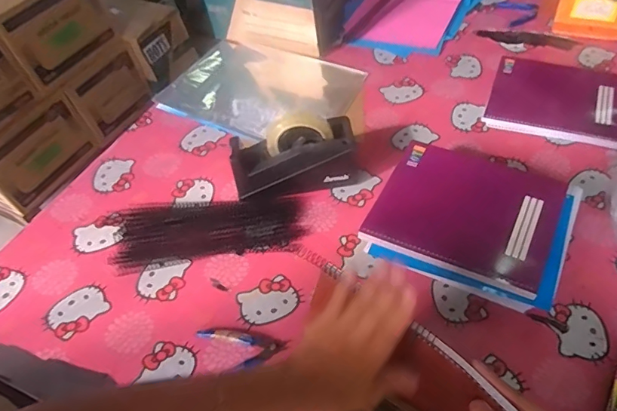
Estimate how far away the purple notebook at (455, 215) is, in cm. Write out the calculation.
Edge pixels: (381, 190), (563, 259)
Actual span ≈ 28.1 cm
Apparent span = √((563 - 381)² + (259 - 190)²) = 195 px
Focal length ≈ 470 px
Distance from the camera = focal length · actual span / apparent span = 470 · 28.1 / 195 = 67.7 cm
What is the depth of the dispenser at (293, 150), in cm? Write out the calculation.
Edge pixels: (231, 171), (350, 124)
Actual span ≈ 20.6 cm
Apparent span = √((350 - 231)² + (171 - 124)²) = 128 px
Distance from the camera = focal length · actual span / apparent span = 470 · 20.6 / 128 = 75.6 cm
